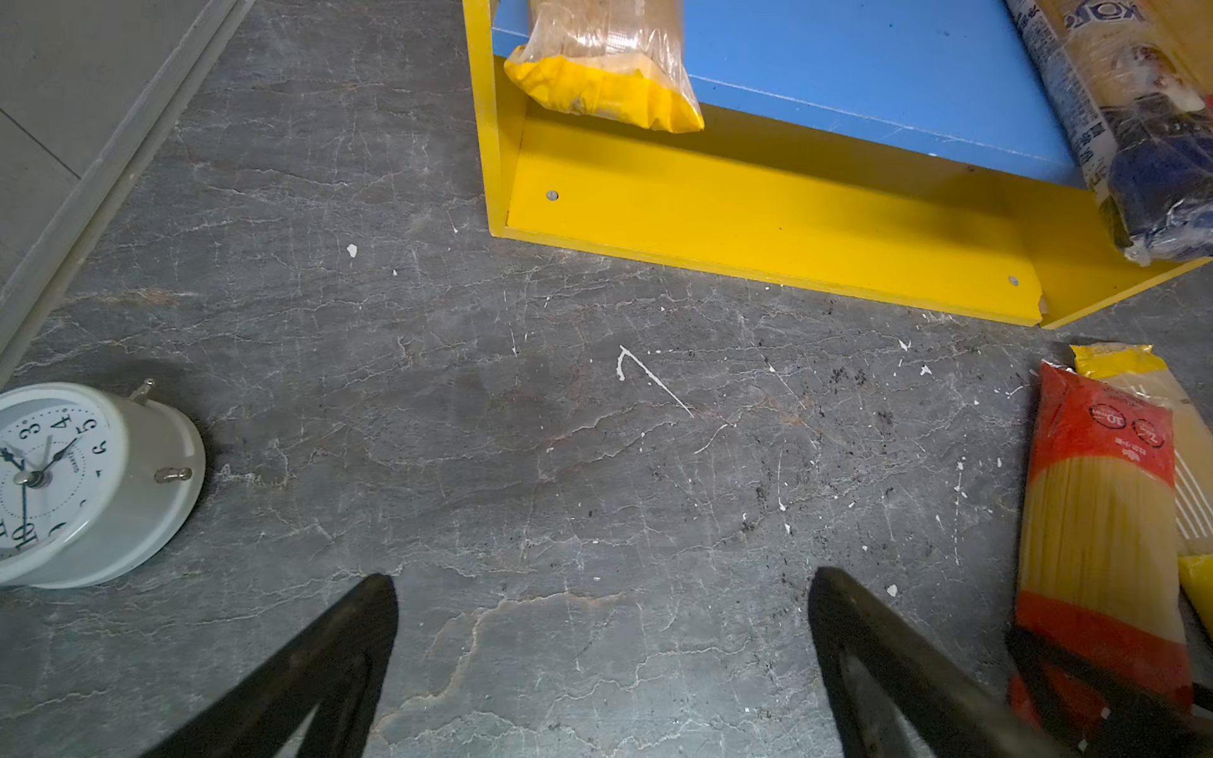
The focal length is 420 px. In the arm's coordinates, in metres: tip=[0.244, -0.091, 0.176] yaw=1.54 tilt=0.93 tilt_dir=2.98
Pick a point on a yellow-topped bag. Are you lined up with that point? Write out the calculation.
Yellow-topped bag: at (600, 59)
Where the gripper would land, going straight down: (550, 591)
Offset right in the picture ~ -0.003 m
Offset up in the picture ~ 0.168 m
Picture right, in the arm's axes = (cos(yaw), sin(yaw)) = (cos(1.54), sin(1.54)) = (0.031, 1.000)
Picture up, in the arm's axes = (-sin(yaw), cos(yaw)) = (-1.000, 0.031)
Move = offset right * picture right + offset up * picture up = -0.003 * (0.031, 1.000) + 0.168 * (-1.000, 0.031) = (-0.168, 0.002) m
New position = tip + move = (0.244, -0.091) + (-0.168, 0.002) = (0.076, -0.089) m
Distance to move = sqrt((-0.168)**2 + 0.002**2) = 0.168 m
Lined up (within 0.02 m)? 0.168 >= 0.02, so no
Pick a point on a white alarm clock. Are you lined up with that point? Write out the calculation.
White alarm clock: at (103, 464)
Where the gripper would land, going straight down: (550, 591)
Offset right in the picture ~ -0.204 m
Offset up in the picture ~ 0.049 m
Picture right, in the arm's axes = (cos(yaw), sin(yaw)) = (cos(1.54), sin(1.54)) = (0.031, 1.000)
Picture up, in the arm's axes = (-sin(yaw), cos(yaw)) = (-1.000, 0.031)
Move = offset right * picture right + offset up * picture up = -0.204 * (0.031, 1.000) + 0.049 * (-1.000, 0.031) = (-0.055, -0.202) m
New position = tip + move = (0.244, -0.091) + (-0.055, -0.202) = (0.189, -0.293) m
Distance to move = sqrt((-0.055)**2 + (-0.202)**2) = 0.209 m
Lined up (within 0.02 m)? 0.209 >= 0.02, so no
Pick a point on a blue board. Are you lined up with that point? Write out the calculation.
Blue board: at (916, 74)
Where the gripper would land, going straight down: (550, 591)
Offset right in the picture ~ 0.187 m
Offset up in the picture ~ 0.251 m
Picture right, in the arm's axes = (cos(yaw), sin(yaw)) = (cos(1.54), sin(1.54)) = (0.031, 1.000)
Picture up, in the arm's axes = (-sin(yaw), cos(yaw)) = (-1.000, 0.031)
Move = offset right * picture right + offset up * picture up = 0.187 * (0.031, 1.000) + 0.251 * (-1.000, 0.031) = (-0.245, 0.195) m
New position = tip + move = (0.244, -0.091) + (-0.245, 0.195) = (-0.001, 0.104) m
Distance to move = sqrt((-0.245)**2 + 0.195**2) = 0.313 m
Lined up (within 0.02 m)? 0.313 >= 0.02, so no
